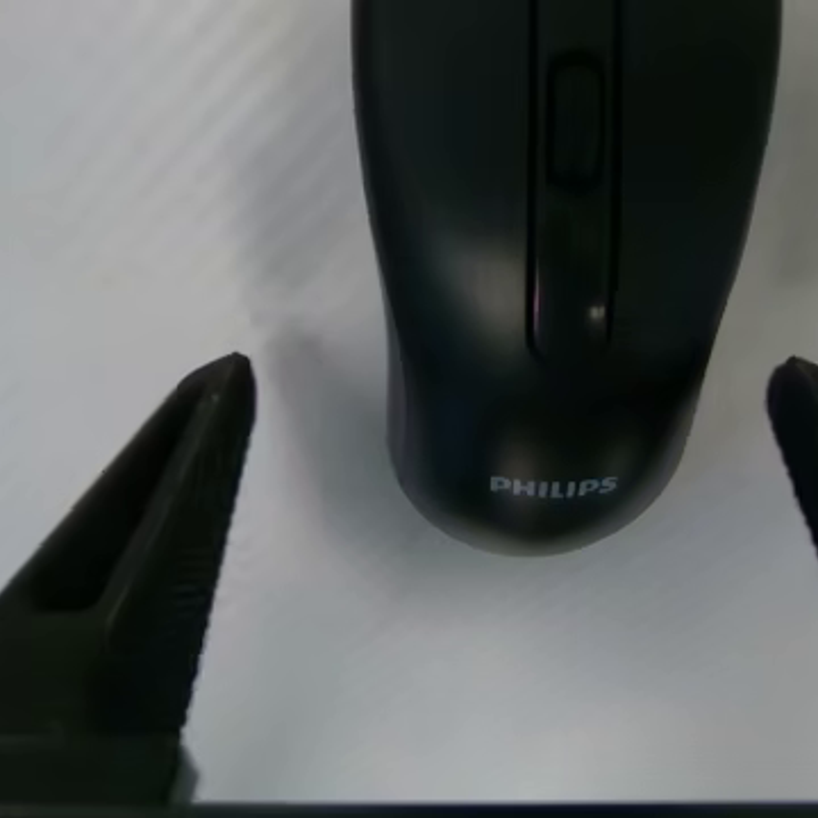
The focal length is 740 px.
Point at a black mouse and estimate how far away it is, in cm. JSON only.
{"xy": [566, 114], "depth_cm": 9.8}
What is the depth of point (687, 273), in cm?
10.7
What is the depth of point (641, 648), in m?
0.185
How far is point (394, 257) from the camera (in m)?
0.108
